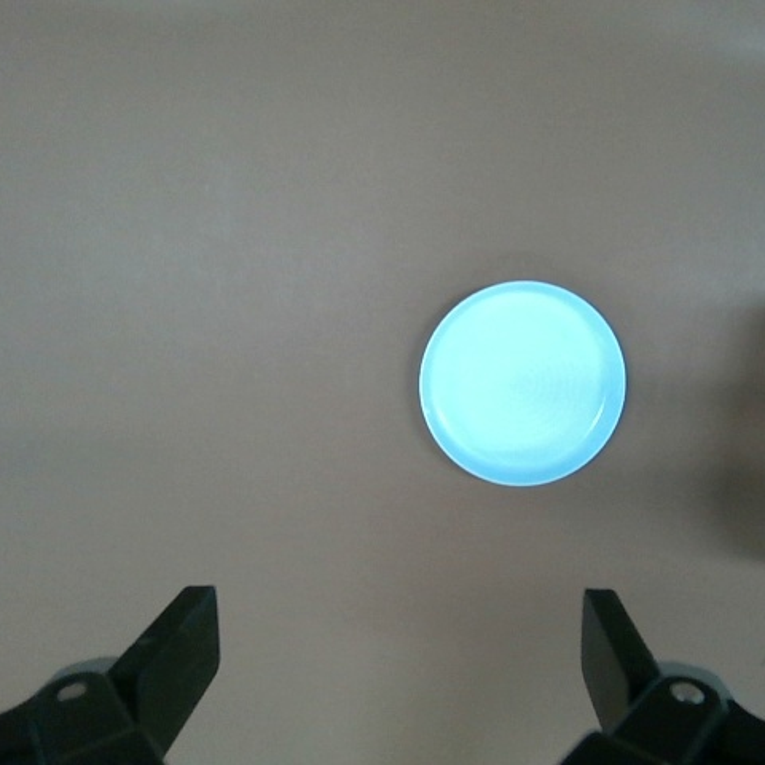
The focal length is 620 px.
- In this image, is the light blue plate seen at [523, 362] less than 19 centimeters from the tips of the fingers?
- No
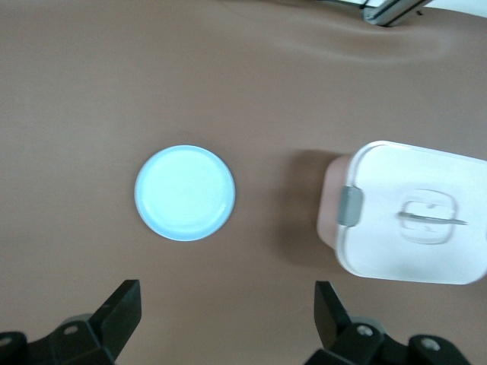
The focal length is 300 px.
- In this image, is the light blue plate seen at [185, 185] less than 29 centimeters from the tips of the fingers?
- No
